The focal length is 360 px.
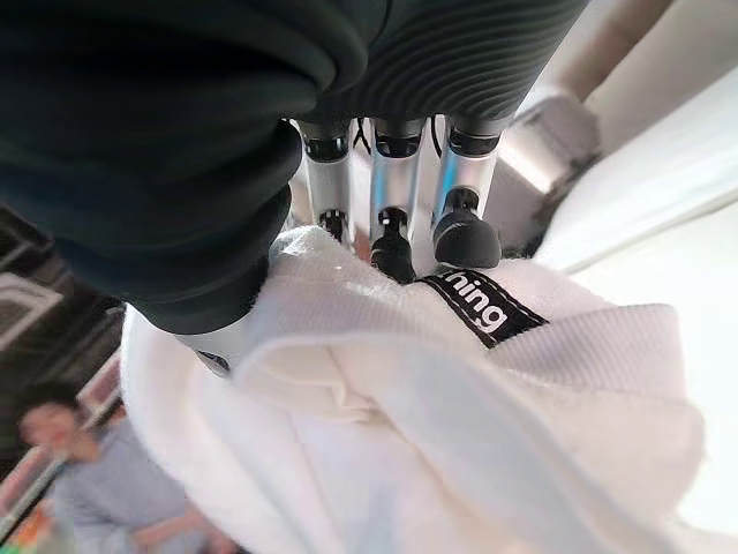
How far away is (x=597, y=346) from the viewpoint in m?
0.088

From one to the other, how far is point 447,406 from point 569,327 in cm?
3.8

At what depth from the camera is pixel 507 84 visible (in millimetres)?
88

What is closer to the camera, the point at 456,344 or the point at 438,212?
the point at 456,344

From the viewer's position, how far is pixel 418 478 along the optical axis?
9.3 cm

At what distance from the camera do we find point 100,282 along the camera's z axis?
63 millimetres

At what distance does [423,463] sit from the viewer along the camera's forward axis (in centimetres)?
9.4

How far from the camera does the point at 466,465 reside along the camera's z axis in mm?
85

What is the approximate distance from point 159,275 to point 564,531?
0.099 m

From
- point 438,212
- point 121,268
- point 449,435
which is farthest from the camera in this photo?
point 438,212

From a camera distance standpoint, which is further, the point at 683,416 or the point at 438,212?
the point at 438,212

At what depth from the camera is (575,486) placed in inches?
3.00

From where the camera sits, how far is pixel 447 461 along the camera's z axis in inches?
3.42

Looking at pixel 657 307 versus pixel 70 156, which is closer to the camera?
pixel 70 156

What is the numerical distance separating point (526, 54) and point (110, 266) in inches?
3.59

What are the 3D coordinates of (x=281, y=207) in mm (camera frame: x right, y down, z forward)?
(-14, -18, 75)

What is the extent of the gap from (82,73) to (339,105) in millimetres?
63

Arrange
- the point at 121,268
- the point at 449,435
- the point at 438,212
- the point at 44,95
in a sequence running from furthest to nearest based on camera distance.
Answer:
the point at 438,212, the point at 449,435, the point at 121,268, the point at 44,95

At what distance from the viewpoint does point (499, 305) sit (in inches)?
3.94

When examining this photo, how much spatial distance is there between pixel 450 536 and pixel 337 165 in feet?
0.425

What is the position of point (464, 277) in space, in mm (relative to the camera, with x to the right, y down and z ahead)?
(33, -5, 106)

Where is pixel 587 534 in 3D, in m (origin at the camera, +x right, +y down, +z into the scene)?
(0.051, 0.052, 0.078)

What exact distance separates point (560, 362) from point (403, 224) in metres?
0.097
